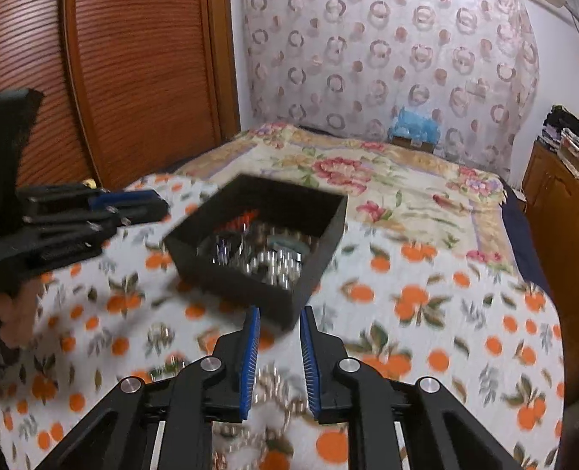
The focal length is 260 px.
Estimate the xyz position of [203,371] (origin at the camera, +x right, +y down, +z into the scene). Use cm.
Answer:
(-2.6, 4.2, 7.0)

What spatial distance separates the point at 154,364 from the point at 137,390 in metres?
0.150

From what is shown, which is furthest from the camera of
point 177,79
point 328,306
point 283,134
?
point 283,134

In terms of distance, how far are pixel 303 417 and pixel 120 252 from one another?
283 mm

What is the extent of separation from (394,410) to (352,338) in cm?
13.8

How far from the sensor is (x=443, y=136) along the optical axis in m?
1.616

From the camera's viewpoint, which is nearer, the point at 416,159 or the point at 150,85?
the point at 150,85

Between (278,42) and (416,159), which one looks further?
(278,42)

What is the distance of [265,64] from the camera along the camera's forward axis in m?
1.863

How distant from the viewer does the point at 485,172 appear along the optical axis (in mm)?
1053

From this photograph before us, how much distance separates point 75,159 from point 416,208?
1.218 meters

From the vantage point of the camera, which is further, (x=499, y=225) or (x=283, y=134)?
(x=283, y=134)

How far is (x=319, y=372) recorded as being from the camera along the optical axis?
75 millimetres

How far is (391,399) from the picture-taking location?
6.4 cm

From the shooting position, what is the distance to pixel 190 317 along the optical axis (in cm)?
21.4

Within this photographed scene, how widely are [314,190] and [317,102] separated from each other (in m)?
1.957

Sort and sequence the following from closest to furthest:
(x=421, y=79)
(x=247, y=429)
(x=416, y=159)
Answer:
(x=247, y=429)
(x=416, y=159)
(x=421, y=79)

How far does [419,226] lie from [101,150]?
1115 millimetres

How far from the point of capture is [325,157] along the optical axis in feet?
3.871

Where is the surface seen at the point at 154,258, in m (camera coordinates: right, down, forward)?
(-0.155, 0.026, 0.273)

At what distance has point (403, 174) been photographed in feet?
3.427

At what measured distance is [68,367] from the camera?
160 mm

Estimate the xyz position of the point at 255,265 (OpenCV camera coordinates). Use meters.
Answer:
(-0.029, 0.026, 0.224)
